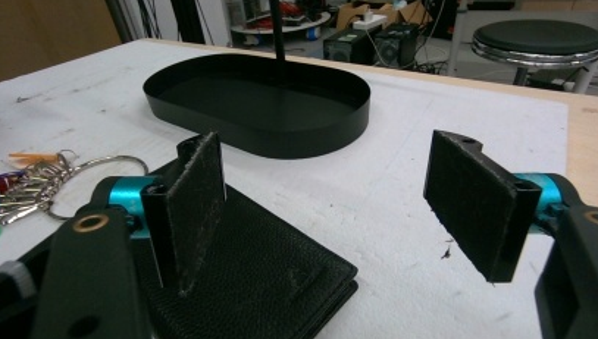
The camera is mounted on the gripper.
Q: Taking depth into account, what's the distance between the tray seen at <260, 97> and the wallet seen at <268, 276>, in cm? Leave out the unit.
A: 28.1
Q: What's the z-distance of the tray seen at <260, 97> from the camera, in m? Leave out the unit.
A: 0.409
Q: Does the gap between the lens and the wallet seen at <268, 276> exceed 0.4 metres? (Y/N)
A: N
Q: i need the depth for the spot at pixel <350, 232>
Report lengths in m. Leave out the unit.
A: 0.217
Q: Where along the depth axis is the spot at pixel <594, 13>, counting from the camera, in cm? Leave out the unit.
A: 129.6
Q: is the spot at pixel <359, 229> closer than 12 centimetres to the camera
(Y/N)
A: N
